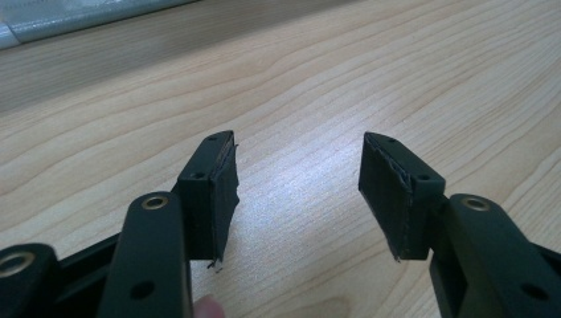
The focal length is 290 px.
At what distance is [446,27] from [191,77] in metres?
0.201

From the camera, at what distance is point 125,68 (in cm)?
15.8

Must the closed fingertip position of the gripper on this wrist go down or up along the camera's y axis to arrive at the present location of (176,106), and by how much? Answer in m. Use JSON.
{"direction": "up", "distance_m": 0.029}

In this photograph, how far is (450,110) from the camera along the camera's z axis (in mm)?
179

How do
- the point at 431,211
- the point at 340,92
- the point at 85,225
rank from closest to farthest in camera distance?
1. the point at 431,211
2. the point at 85,225
3. the point at 340,92

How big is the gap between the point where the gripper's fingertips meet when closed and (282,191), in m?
0.029

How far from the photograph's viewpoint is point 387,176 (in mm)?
89

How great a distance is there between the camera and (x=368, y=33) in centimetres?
20.5

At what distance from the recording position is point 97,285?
0.062 m

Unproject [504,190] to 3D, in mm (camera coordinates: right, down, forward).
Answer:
(121, 17, 154)

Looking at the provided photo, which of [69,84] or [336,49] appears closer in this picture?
[69,84]

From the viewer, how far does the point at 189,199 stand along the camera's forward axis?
0.077 metres

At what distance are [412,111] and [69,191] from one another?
7.17 inches

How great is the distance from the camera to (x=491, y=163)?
0.531ft

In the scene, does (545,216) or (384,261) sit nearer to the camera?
(384,261)

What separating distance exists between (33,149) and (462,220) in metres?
0.166

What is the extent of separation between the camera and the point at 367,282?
120 mm

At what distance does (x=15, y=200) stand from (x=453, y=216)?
0.516 ft

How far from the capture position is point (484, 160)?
0.162 metres

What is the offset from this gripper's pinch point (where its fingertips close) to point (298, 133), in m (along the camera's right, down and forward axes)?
(0.000, -0.016, 0.042)

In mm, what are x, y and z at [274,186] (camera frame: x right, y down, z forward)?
(-3, 13, 136)

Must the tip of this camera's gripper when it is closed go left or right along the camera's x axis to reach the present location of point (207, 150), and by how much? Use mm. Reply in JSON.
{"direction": "left", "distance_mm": 33}

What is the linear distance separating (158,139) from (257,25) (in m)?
0.105

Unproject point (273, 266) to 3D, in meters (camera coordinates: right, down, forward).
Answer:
(-0.003, 0.044, 0.118)

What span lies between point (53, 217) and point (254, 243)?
8.2 cm

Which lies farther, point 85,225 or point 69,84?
point 69,84

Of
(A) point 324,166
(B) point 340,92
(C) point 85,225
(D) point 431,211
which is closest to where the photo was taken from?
(D) point 431,211
